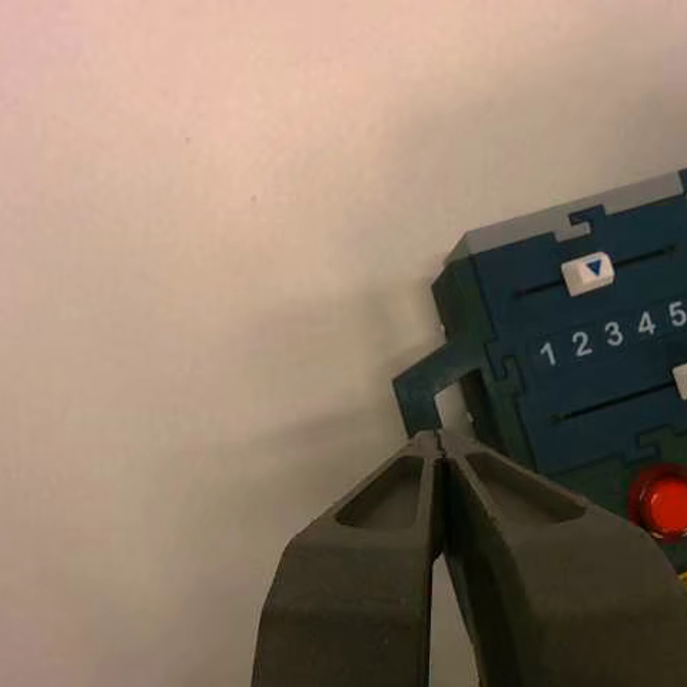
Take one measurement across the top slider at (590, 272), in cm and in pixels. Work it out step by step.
Real span ≈ 2.0 cm
Opposite edges: (565, 281), (612, 265)
Apparent span = √((612 − 565)² + (281 − 265)²) = 50 px
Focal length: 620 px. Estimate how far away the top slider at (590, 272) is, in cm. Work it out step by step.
Distance from the camera = focal length × real span ÷ apparent span = 620 × 2.0 ÷ 50 = 24.8 cm
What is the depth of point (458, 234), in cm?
35.4
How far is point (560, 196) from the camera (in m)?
0.357
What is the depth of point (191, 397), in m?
0.343
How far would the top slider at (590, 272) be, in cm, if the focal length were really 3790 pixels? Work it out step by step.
Distance from the camera = focal length × real span ÷ apparent span = 3790 × 2.0 ÷ 50 = 151.6 cm
